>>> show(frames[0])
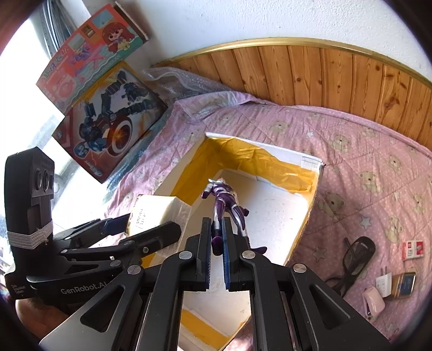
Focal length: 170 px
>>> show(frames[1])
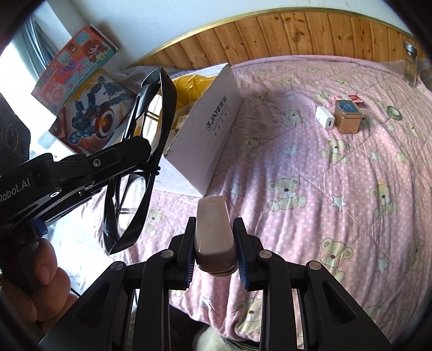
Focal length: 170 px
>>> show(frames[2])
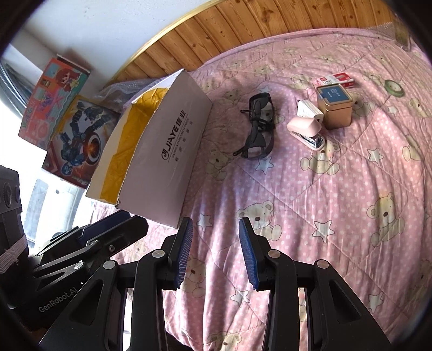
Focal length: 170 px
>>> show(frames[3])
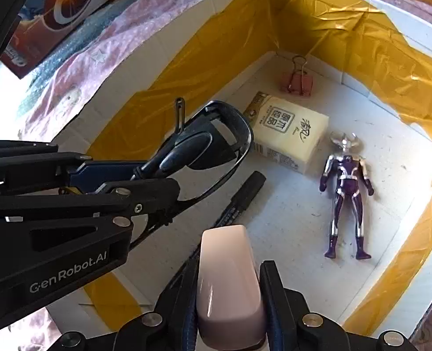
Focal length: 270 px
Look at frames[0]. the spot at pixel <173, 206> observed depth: 139 mm
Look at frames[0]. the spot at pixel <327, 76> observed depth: 308 mm
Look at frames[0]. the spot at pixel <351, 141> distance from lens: 316 mm
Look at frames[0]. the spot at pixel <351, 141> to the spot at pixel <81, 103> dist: 925 mm
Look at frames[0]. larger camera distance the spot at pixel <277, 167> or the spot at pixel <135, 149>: the spot at pixel <135, 149>
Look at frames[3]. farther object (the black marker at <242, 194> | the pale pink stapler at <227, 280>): the black marker
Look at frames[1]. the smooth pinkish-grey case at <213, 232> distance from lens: 95 mm
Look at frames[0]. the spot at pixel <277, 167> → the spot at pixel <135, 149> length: 543 mm
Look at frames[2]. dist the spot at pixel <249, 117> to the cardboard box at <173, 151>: 155 mm
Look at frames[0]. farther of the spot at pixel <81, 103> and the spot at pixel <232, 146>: the spot at pixel <81, 103>
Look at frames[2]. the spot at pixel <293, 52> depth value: 323 mm
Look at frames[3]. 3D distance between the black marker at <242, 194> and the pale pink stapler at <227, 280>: 137 mm
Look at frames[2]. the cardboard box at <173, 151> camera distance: 275 mm
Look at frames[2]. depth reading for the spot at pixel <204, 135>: 348 mm
